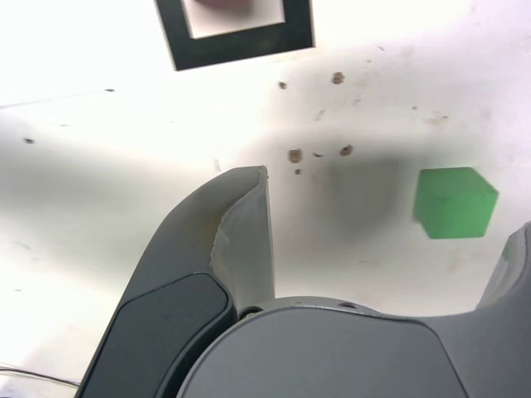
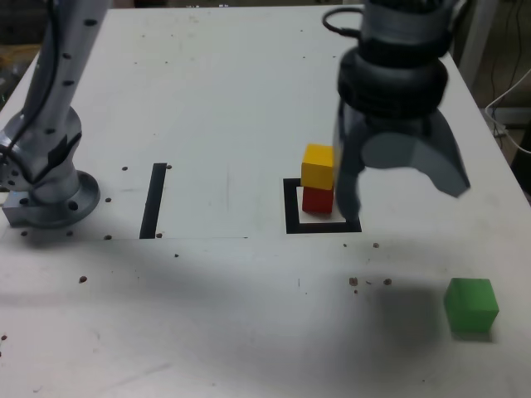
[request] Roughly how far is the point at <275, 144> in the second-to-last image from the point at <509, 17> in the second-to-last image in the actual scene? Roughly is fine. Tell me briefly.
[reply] That's roughly 17 cm.
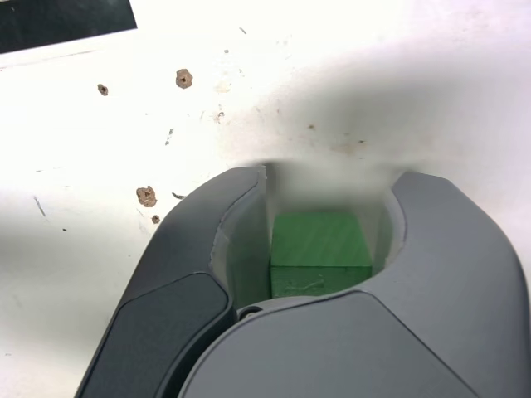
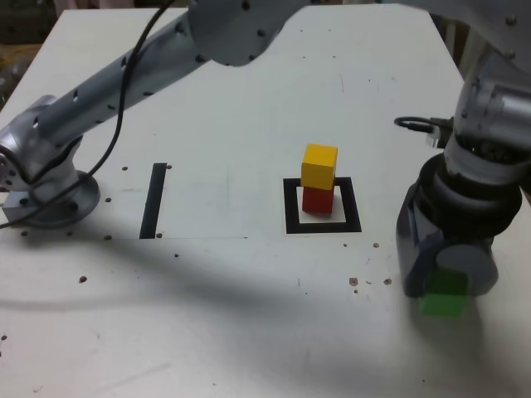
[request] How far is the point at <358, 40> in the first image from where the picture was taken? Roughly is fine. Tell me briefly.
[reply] About 21 cm.
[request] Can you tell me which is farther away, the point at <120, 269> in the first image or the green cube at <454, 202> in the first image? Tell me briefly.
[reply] The point at <120, 269> in the first image is the farther one.
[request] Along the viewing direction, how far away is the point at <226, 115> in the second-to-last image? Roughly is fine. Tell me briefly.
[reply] Estimated at 15 cm.
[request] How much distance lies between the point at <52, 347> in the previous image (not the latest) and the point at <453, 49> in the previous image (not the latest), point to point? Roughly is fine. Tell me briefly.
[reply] The distance is about 31 cm.
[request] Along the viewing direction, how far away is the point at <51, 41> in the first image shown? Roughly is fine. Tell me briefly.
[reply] Roughly 22 cm.
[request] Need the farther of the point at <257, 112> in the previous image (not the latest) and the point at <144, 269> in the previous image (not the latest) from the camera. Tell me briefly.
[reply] The point at <257, 112> in the previous image (not the latest) is the farther one.
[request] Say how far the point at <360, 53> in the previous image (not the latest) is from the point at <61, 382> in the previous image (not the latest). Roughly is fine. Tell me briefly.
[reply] Around 32 cm.
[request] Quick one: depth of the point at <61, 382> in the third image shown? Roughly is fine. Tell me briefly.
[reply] Maybe 26 cm.
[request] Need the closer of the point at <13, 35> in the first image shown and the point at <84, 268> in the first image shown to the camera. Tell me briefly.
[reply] The point at <13, 35> in the first image shown sits closer.
